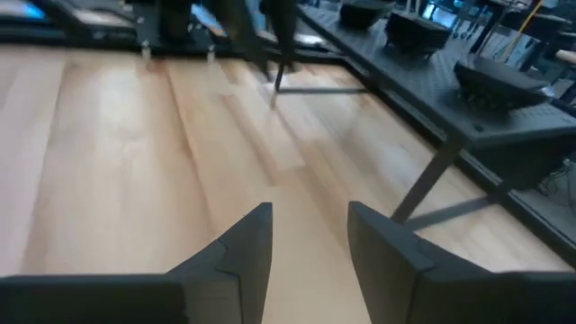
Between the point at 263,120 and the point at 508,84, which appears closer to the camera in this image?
the point at 508,84

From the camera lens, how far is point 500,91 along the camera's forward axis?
266mm

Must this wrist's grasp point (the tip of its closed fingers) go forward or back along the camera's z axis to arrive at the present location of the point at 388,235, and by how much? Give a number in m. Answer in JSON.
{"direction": "back", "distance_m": 0.032}

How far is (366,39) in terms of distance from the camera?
14.39 inches

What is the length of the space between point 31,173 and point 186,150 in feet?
0.46

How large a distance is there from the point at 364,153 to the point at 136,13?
508mm

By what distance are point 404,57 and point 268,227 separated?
1.086ft

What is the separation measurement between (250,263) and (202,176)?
0.26m

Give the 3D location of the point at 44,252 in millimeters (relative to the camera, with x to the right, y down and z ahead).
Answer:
(-180, 66, 217)

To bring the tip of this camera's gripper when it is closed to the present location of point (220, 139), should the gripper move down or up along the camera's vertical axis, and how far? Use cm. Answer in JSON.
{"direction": "up", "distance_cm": 5.1}

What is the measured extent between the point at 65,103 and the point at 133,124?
0.284ft

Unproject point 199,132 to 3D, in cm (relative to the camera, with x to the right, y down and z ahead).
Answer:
(-10.9, -4.0, 37.0)

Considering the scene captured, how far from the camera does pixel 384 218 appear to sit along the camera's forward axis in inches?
3.55

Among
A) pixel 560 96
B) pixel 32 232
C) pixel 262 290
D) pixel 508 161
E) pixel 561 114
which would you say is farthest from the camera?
pixel 560 96

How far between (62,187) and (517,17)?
2.82 m

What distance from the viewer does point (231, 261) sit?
62mm

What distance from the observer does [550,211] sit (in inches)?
71.51

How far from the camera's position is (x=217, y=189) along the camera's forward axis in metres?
0.31

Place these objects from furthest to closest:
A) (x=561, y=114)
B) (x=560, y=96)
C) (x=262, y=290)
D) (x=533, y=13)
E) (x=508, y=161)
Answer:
1. (x=560, y=96)
2. (x=533, y=13)
3. (x=508, y=161)
4. (x=561, y=114)
5. (x=262, y=290)

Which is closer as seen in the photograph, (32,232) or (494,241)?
(32,232)

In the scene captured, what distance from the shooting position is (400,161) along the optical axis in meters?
0.43

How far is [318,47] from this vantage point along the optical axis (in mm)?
687

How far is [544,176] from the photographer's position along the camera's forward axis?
192.1 centimetres

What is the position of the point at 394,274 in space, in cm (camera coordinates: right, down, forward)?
(2.7, 2.7, 7.1)

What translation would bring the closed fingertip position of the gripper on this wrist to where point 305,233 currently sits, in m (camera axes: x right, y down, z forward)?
(0.010, 0.050, 0.181)

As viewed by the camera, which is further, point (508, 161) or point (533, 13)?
point (533, 13)

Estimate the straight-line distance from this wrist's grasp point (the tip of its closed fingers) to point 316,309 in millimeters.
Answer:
160
